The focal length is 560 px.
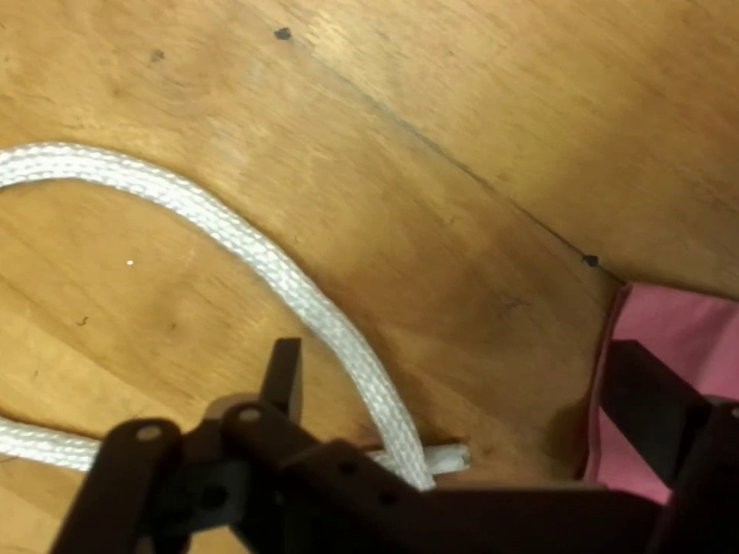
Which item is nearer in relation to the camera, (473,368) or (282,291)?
(282,291)

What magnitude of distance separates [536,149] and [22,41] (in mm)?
193

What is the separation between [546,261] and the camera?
221mm

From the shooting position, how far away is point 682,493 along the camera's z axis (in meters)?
0.09

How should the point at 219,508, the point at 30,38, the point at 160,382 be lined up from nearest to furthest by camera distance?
the point at 219,508, the point at 30,38, the point at 160,382

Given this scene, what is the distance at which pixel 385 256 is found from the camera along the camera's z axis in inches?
8.69

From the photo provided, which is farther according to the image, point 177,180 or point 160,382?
point 160,382

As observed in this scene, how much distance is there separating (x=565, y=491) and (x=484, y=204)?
5.34 inches

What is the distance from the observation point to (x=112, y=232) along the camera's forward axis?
0.715 ft

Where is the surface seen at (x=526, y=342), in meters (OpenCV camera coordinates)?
(0.063, 0.026, 0.229)

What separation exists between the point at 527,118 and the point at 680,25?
61 mm

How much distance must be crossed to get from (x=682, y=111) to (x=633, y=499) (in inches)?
6.51

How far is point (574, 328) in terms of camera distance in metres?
0.23

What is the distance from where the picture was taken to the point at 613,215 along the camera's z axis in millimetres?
217

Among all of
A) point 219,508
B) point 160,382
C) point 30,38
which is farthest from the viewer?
point 160,382

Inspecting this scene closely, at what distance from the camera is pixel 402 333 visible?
22.8 cm

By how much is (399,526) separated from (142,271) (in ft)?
0.58

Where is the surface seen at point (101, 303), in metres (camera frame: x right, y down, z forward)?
(-0.109, 0.011, 0.225)

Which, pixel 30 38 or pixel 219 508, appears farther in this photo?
pixel 30 38

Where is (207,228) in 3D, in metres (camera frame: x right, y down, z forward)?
(-0.060, -0.018, 0.208)

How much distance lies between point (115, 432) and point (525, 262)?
0.534ft

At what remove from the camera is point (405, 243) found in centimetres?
21.9

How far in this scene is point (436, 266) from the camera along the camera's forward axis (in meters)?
0.22
